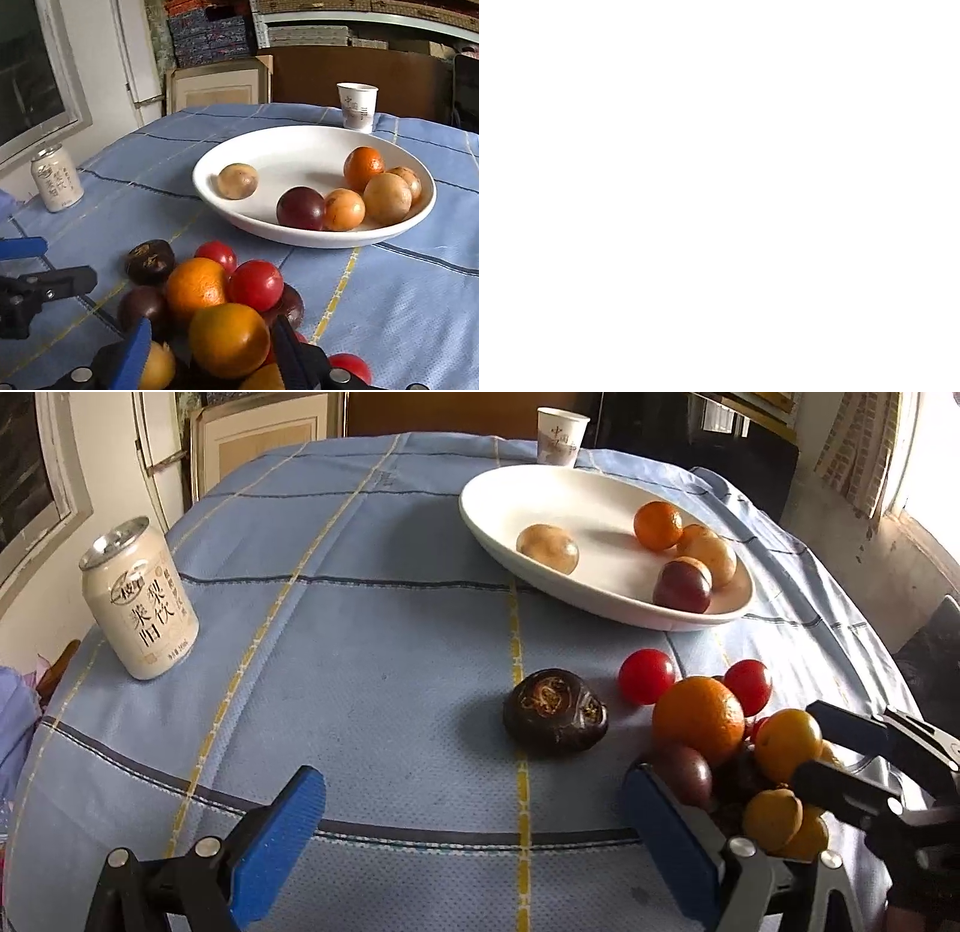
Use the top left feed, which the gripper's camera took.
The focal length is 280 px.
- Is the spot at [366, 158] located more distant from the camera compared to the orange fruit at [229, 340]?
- yes
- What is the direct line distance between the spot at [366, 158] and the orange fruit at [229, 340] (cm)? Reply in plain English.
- Straight-line distance, the spot at [366, 158] to the orange fruit at [229, 340]: 23.1 cm.
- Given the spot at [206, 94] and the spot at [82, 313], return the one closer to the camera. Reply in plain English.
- Looking at the spot at [206, 94] and the spot at [82, 313], what sits nearer the lens is the spot at [82, 313].
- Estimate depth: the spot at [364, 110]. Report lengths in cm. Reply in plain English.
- The spot at [364, 110] lies at roughly 44.8 cm from the camera.
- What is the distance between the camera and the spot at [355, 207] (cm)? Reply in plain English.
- Relative to the camera, the spot at [355, 207] sits at a depth of 21.7 cm.
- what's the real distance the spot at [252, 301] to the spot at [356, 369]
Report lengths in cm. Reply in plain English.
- Going straight from the spot at [252, 301] to the spot at [356, 369] covers 6.8 cm.
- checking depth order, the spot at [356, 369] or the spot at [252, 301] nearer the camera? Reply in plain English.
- Between the spot at [356, 369] and the spot at [252, 301], the lens is nearest to the spot at [356, 369].
